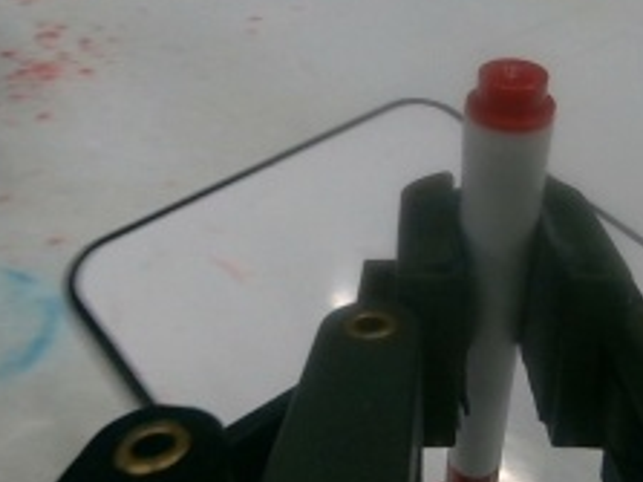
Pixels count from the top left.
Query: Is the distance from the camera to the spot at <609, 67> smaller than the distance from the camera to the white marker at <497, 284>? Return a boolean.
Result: false
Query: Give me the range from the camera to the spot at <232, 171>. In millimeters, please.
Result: 239 mm
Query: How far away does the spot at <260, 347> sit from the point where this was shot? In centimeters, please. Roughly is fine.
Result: 18 cm
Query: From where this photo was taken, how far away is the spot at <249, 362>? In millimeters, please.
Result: 181 mm
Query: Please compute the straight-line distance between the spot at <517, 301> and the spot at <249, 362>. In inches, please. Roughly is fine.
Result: 4 in
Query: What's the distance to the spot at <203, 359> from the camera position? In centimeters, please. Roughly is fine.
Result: 18 cm
